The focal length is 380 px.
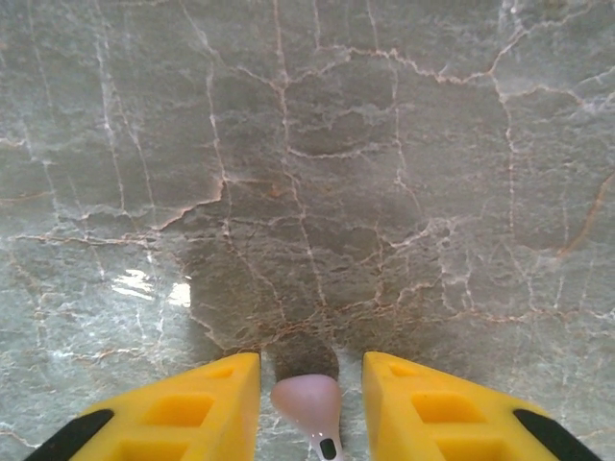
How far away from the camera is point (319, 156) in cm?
7.7

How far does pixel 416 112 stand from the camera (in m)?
0.075

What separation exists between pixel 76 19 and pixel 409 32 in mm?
63

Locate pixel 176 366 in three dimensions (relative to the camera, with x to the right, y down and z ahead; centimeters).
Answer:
(-3.4, 3.5, 9.4)

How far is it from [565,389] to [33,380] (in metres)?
0.136

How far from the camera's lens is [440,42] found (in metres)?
0.071

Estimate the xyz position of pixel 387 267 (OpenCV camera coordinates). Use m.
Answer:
(0.017, 0.009, 0.085)

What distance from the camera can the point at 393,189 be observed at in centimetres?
7.9

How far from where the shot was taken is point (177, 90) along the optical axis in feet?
0.242

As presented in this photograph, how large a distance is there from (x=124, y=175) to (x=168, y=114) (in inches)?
0.64

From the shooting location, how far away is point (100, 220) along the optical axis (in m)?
0.082

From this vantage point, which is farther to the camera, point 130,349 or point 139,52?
point 130,349

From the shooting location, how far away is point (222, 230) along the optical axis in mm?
83

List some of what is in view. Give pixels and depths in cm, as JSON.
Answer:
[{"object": "purple earbud", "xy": [307, 399], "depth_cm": 8.5}]

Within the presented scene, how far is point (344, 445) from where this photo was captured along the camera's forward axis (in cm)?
10.1

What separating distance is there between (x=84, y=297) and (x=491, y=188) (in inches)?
3.76
